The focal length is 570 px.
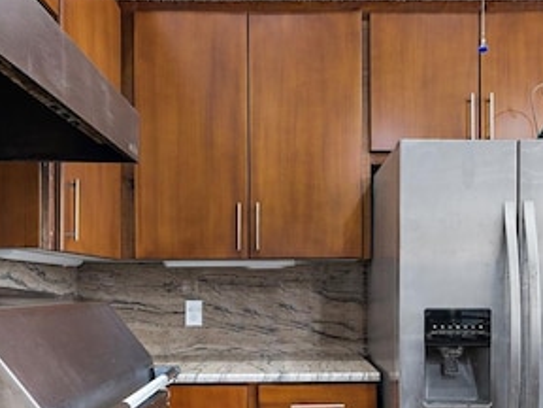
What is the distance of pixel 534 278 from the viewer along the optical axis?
1.82 metres

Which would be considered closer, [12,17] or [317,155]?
[12,17]

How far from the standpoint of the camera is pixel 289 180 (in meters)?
2.52

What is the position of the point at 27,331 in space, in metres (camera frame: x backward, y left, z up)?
(-1.08, 0.46, -0.24)

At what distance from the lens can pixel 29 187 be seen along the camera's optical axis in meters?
1.91

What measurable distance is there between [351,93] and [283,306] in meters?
1.04

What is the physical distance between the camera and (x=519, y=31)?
8.32 feet

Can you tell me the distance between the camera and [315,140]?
8.29ft

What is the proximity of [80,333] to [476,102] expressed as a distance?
6.30 ft

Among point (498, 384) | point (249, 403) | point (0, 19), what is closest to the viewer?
point (0, 19)

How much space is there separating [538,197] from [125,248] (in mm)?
1660

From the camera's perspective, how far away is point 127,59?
2605mm

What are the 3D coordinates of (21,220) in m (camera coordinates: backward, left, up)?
(-1.89, 0.80, -0.06)

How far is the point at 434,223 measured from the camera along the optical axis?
1.93 m

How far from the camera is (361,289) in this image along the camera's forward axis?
277cm

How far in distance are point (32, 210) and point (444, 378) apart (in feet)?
4.88

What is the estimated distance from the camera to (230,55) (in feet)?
8.50

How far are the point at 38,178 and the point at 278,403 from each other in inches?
46.8

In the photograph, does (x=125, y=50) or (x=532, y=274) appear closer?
(x=532, y=274)

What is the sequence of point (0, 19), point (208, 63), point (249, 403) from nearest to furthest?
point (0, 19), point (249, 403), point (208, 63)

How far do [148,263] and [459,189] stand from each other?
156 centimetres

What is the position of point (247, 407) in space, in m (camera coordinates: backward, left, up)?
(-2.19, 0.09, -0.81)

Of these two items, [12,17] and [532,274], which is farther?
[532,274]
